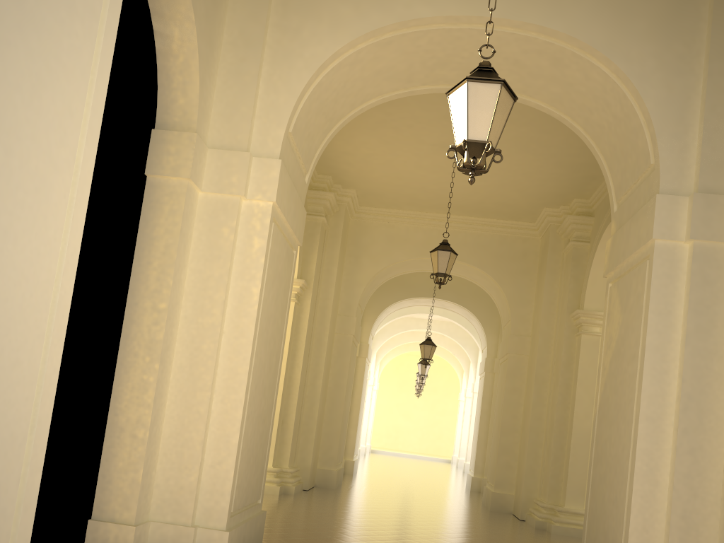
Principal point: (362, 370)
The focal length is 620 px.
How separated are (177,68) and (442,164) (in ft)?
22.8

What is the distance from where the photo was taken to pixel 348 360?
14.4 m

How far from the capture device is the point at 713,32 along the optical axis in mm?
5733

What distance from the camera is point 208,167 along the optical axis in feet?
19.5

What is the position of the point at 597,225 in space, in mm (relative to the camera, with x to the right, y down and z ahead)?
(4563, -2808, 11982)

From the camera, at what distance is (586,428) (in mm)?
11780

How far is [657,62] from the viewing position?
5847 mm

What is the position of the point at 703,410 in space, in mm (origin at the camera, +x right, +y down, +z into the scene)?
(2985, 351, 5417)

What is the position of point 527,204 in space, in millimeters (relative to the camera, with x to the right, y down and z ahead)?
(3502, -3513, 13134)

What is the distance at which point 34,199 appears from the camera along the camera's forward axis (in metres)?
2.45

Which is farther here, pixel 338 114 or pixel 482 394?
pixel 482 394

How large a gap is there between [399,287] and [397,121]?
8.93 metres

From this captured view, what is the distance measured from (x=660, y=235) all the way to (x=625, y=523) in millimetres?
2648

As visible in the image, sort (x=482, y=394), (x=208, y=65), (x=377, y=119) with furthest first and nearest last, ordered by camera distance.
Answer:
1. (x=482, y=394)
2. (x=377, y=119)
3. (x=208, y=65)

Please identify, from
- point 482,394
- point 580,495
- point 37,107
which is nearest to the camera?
point 37,107

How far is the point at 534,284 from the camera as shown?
14.2 metres

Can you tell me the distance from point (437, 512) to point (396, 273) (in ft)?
20.5

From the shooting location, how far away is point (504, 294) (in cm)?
1432

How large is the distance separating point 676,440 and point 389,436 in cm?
3545

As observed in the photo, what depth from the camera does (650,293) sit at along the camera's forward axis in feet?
18.6

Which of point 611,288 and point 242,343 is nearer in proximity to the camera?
point 242,343

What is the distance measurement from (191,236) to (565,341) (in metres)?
8.57

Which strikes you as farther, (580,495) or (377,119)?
(580,495)
